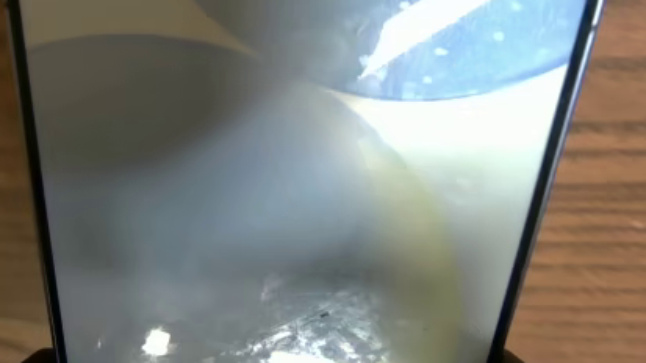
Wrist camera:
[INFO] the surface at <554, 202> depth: 0.14 meters
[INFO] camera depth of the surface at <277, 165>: 0.07 meters
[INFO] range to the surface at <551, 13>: 0.07 meters
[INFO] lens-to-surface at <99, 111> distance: 0.07 meters
